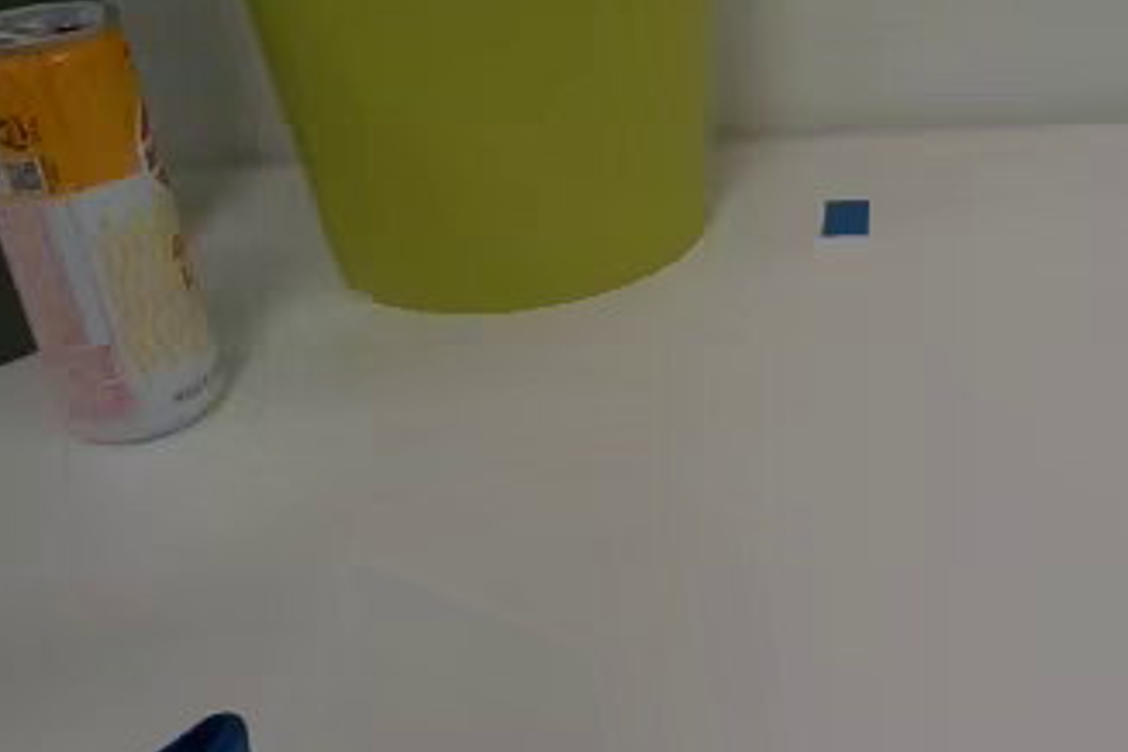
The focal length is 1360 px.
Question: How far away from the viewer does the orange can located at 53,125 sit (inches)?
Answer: 15.5 in.

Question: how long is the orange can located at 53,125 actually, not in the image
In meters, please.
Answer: 0.139 m.

